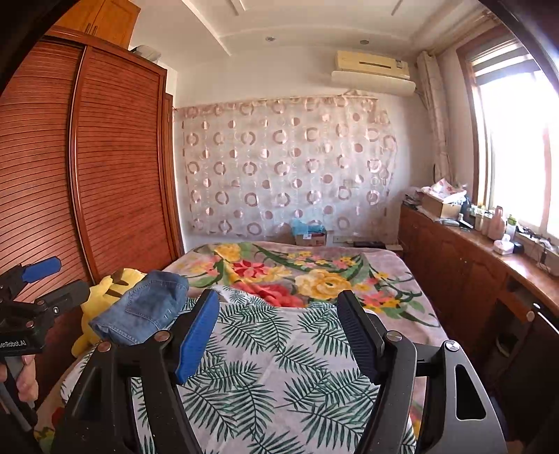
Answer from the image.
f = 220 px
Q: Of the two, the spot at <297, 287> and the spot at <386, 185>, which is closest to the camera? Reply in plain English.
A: The spot at <297, 287>.
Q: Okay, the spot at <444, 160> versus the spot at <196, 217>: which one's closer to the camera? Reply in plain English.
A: That's the spot at <444, 160>.
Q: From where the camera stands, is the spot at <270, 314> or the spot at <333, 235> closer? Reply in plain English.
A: the spot at <270, 314>
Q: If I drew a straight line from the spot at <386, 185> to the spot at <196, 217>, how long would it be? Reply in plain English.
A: Around 6.4 ft, point to point.
